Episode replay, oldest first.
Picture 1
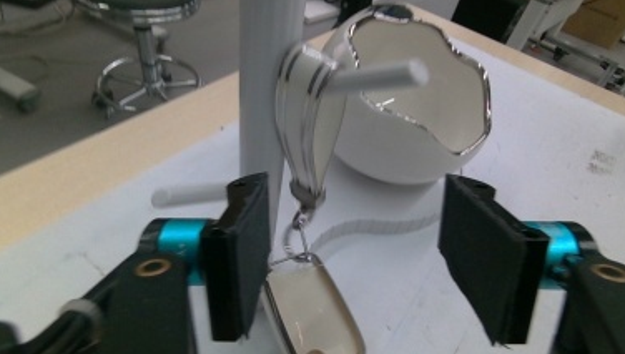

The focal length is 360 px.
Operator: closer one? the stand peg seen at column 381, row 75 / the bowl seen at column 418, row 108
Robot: The stand peg.
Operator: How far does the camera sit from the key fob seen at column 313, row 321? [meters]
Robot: 0.193m.
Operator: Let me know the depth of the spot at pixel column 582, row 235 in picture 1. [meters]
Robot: 0.077m.
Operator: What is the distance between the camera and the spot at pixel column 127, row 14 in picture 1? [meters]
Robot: 0.862m.
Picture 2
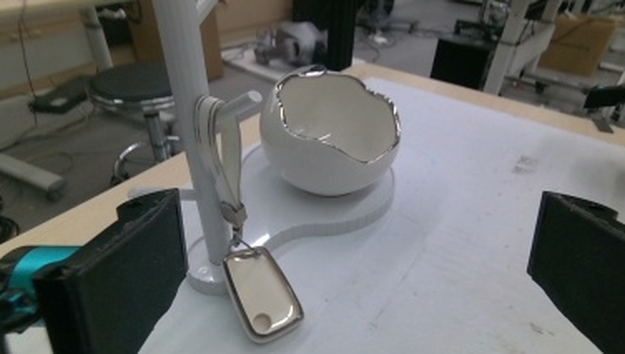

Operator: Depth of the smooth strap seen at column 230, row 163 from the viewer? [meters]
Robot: 0.219m.
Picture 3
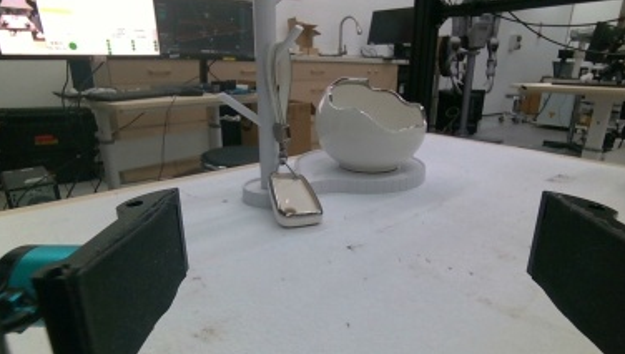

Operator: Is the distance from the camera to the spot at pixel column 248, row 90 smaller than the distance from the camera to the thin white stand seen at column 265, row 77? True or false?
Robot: False.
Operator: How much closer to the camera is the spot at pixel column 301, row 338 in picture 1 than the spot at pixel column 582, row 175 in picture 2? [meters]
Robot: 0.238m.
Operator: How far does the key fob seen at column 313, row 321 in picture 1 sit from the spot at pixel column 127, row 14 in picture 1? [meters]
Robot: 0.922m.
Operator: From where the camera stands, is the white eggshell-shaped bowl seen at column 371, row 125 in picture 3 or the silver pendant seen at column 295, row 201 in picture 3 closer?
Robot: The silver pendant.
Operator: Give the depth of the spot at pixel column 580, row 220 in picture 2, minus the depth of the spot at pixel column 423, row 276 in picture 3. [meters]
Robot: -0.165m.
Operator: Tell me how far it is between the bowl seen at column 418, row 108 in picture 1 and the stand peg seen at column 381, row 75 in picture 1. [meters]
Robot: 0.216m.
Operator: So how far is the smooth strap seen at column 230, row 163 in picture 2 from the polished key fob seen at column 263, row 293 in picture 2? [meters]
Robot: 0.099m.
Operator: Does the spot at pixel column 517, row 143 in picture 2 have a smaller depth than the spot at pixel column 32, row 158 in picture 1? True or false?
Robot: True.
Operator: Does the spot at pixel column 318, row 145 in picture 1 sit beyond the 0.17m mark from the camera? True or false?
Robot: False.
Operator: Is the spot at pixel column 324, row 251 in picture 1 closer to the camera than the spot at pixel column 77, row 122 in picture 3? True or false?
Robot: True.
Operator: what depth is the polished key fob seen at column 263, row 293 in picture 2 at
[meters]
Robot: 0.256m.
